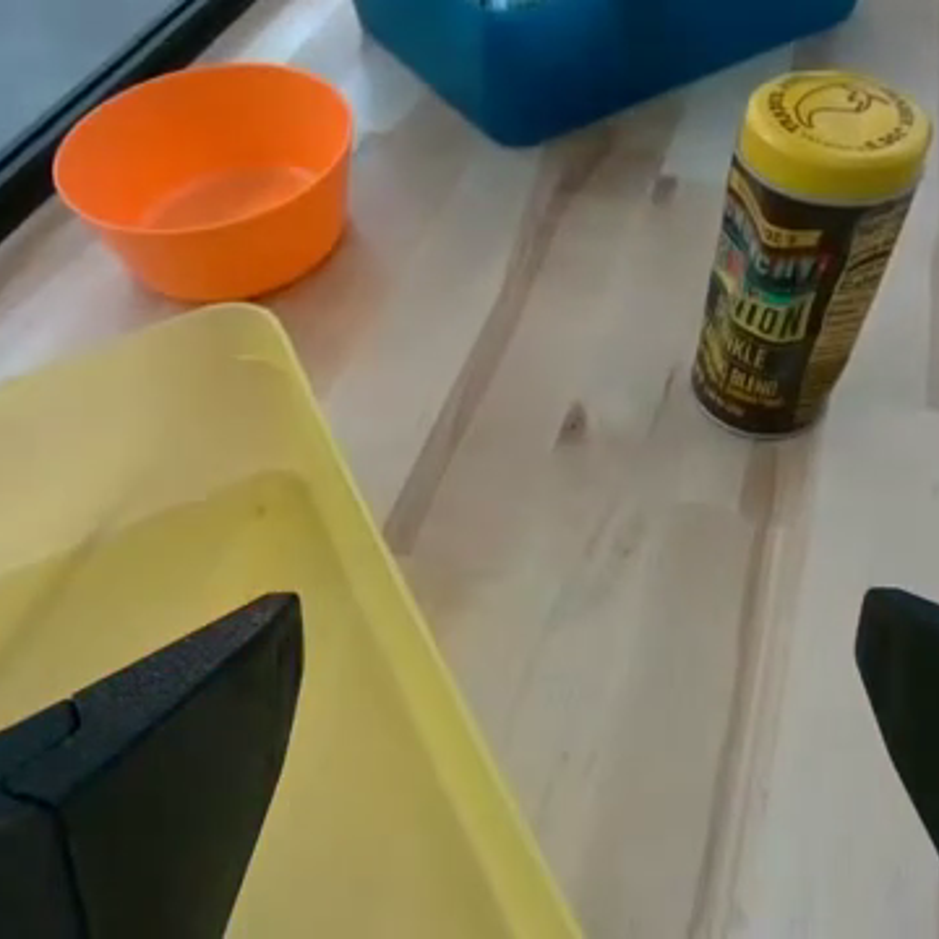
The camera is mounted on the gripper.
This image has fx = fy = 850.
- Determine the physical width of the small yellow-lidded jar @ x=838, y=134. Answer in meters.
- That'd be about 0.048 meters.
